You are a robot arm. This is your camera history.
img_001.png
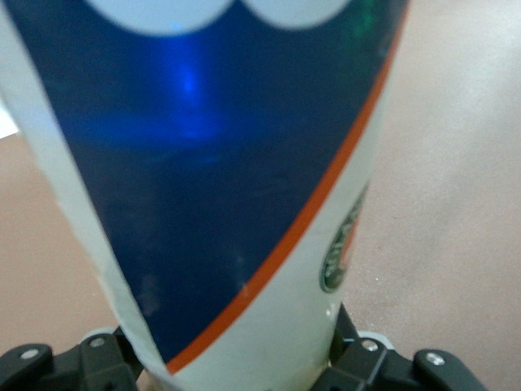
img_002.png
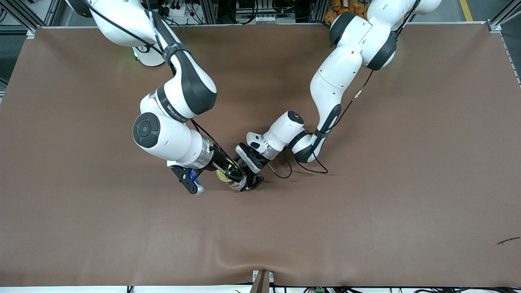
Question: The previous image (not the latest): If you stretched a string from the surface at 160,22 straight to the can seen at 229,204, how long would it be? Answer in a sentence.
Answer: The distance of the surface at 160,22 from the can seen at 229,204 is about 4.7 centimetres.

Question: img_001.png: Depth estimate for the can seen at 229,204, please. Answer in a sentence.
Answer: Relative to the camera, the can seen at 229,204 sits at a depth of 8.8 centimetres.

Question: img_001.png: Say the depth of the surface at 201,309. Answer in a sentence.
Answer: The camera is separated from the surface at 201,309 by 9.8 centimetres.

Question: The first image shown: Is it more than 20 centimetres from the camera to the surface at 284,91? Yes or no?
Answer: No.

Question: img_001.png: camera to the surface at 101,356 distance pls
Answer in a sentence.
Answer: The surface at 101,356 appears at a camera distance of 10.2 centimetres.

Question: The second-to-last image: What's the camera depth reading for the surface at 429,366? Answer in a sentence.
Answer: From the lens, the surface at 429,366 is about 9.6 centimetres away.

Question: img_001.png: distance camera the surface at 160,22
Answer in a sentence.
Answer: In camera coordinates, the surface at 160,22 has a depth of 7.0 centimetres.

